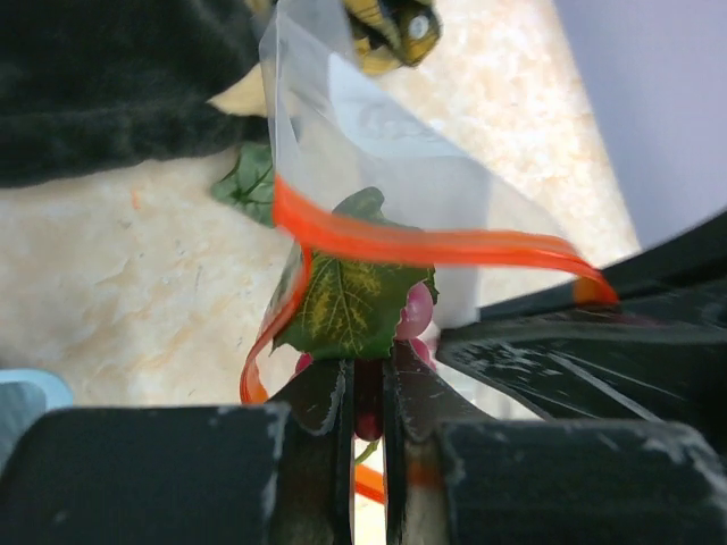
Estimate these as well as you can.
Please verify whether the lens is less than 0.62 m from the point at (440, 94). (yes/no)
Yes
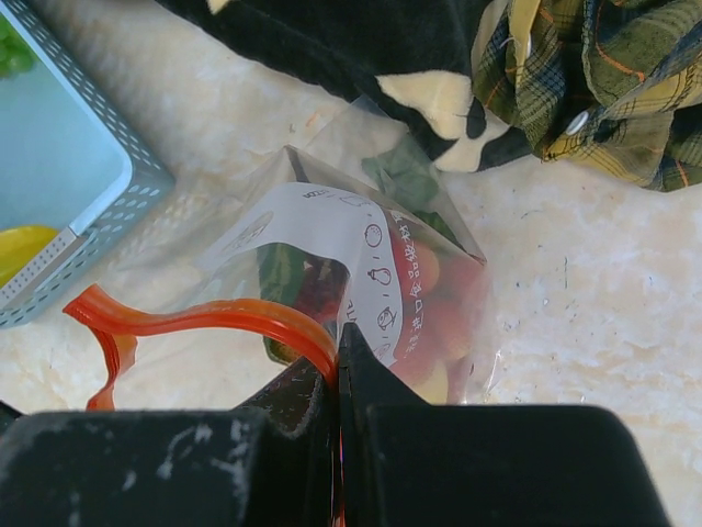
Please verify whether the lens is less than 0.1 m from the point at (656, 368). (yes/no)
No
